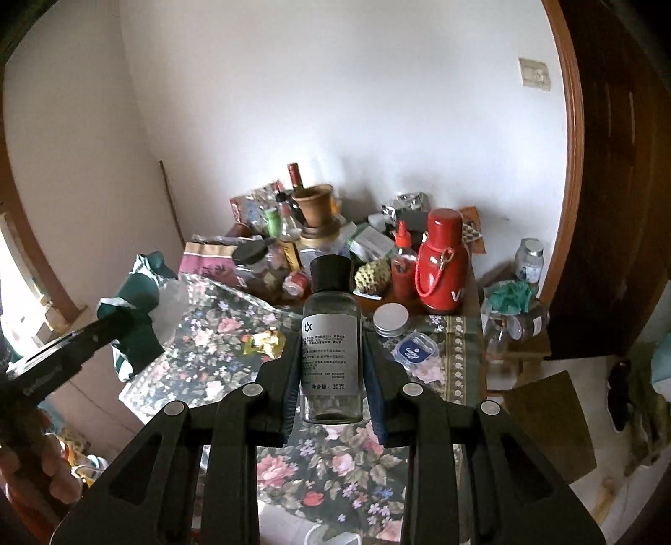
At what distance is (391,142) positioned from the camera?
637 millimetres

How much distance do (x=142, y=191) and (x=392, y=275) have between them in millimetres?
1076

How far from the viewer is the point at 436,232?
1.343 feet

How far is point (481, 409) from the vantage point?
62mm

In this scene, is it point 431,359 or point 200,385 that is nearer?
point 431,359

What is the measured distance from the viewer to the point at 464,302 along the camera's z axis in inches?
19.35

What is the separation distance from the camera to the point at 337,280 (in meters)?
0.121

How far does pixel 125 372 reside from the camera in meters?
0.163

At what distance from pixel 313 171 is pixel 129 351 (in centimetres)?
73.9

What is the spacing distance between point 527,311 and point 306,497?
2.362 ft

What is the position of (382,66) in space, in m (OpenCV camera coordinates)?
(0.144, -0.554, 0.502)

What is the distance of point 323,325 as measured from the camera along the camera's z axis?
10.2cm

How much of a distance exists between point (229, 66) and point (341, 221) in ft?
2.161

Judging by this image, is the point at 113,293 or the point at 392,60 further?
the point at 113,293

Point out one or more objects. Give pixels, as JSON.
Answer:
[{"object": "small clear black-capped bottle", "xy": [331, 335]}]

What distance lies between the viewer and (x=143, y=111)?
76.1 cm

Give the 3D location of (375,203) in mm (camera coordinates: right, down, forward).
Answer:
(149, -230, 768)

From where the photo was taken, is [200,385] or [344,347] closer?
[344,347]
